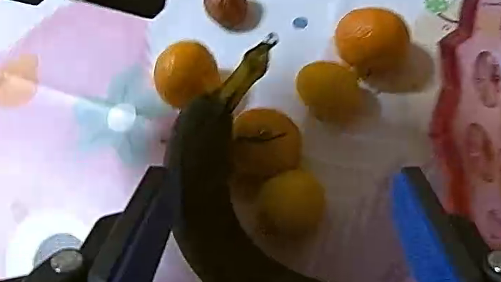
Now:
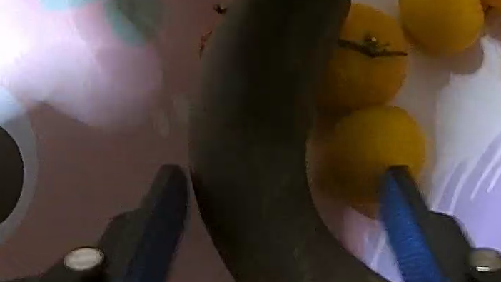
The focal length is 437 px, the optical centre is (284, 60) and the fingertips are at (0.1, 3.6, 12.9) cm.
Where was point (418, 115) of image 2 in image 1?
[324, 169]
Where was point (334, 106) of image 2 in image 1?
[255, 178]
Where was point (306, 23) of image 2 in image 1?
[203, 140]
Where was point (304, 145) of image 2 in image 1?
[232, 209]
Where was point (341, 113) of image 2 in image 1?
[261, 182]
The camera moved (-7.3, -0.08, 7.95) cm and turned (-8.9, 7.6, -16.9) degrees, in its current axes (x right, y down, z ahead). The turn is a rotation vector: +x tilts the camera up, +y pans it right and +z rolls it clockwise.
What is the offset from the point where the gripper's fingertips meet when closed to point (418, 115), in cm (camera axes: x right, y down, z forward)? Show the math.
In image 1: (324, 169)
Lens distortion: small
Without the rotation = (324, 169) rotated by (8.9, -7.6, 16.9) degrees = (244, 98)
Shift in x = 244 - 418 = -174 px
Pixels from centre = 244 - 284 = -40 px
Depth = (focal length * move right - pixels from centre * move ahead) / shift = (437 * (-7.3) - (-40) * 7.95) / (-174) = (-3190.1 - (-318)) / (-174) = -2872.1 / (-174) = 16.5 cm
Right of the camera ~ 5.3 cm
Down from the camera ~ 2.2 cm
Offset = (right, down, depth) - fingertips = (5.3, 2.2, 16.5) - (0.1, 3.6, 12.9) = (5.2, -1.4, 3.6) cm
Is that point where the fingertips would close? no
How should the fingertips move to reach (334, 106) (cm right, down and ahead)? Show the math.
In image 1: (255, 178)
Lens distortion: small
Without the rotation = (255, 178) rotated by (8.9, -7.6, 16.9) degrees = (175, 88)
Shift in x = 175 - 334 = -159 px
Pixels from centre = 175 - 284 = -109 px
Depth = (focal length * move right - pixels from centre * move ahead) / shift = (437 * (-7.3) - (-109) * 7.95) / (-159) = (-3190.1 - (-866.55)) / (-159) = -2323.55 / (-159) = 14.6 cm
Right of the camera = (x - centre x) * depth / focal length = (334 - 284) * 14.6 / 437 = 1.7 cm
Down from the camera = (y - centre y) * depth / focal length = (106 - 60) * 14.6 / 437 = 1.5 cm
Offset = (right, down, depth) - fingertips = (1.7, 1.5, 14.6) - (0.1, 3.6, 12.9) = (1.6, -2.1, 1.7) cm
Is that point where the fingertips would close? no
